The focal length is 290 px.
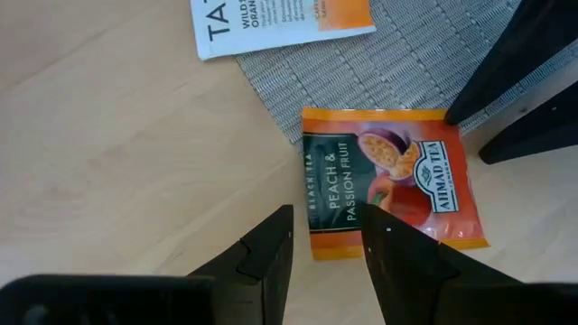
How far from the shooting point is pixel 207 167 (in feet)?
0.415

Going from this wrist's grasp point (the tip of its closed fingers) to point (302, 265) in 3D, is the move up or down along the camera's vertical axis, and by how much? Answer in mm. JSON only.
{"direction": "down", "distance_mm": 24}

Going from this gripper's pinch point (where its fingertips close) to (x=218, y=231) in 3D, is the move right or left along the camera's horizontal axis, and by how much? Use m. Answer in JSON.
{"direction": "left", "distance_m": 0.042}

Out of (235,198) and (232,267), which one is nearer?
(232,267)

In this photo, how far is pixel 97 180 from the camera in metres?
0.123

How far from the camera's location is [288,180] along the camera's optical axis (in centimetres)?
12.8

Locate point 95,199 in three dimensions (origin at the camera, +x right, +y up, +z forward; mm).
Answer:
(-83, -14, 123)

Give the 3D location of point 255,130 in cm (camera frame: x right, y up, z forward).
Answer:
(-1.6, 1.5, 12.9)

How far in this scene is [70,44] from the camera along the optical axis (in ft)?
0.410

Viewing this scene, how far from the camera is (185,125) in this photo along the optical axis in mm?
127

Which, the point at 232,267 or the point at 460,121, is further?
the point at 460,121

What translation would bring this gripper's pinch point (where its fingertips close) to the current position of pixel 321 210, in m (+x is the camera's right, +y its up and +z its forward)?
(0.001, 0.001, 0.006)

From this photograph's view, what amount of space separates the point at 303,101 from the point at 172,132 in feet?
0.192

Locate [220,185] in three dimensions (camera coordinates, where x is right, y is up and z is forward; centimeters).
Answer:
(-3.1, -0.9, 12.6)

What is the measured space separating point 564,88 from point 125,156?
205 millimetres

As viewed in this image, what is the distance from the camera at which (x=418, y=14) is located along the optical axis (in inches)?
5.37

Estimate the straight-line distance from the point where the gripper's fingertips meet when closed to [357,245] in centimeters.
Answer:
2.0

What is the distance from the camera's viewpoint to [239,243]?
7.1 centimetres

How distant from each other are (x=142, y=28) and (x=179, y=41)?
1.7 cm

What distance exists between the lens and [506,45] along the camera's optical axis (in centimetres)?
10.9

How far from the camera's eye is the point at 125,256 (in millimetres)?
122

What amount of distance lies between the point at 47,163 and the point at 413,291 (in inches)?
5.73

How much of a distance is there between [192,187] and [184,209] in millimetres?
10

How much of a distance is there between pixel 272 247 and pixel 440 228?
7.9 cm
